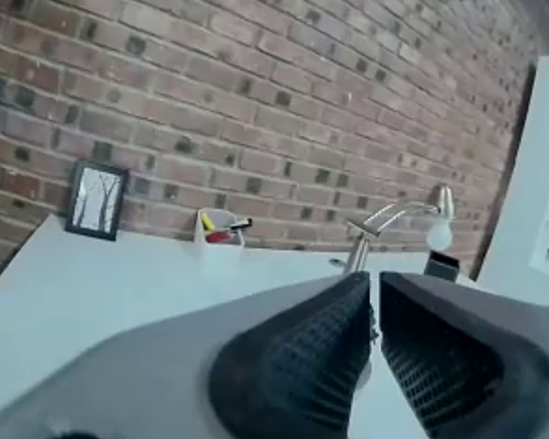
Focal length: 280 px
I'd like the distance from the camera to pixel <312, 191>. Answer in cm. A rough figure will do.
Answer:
I'd estimate 82 cm.
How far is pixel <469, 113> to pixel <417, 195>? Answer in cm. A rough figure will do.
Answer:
About 45 cm, straight-line.
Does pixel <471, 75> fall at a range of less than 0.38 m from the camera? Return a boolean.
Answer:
false
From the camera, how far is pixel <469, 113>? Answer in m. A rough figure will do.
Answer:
Estimated at 0.94 m.
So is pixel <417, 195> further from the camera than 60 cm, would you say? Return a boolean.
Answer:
true
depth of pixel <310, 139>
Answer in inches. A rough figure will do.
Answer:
About 30 in.
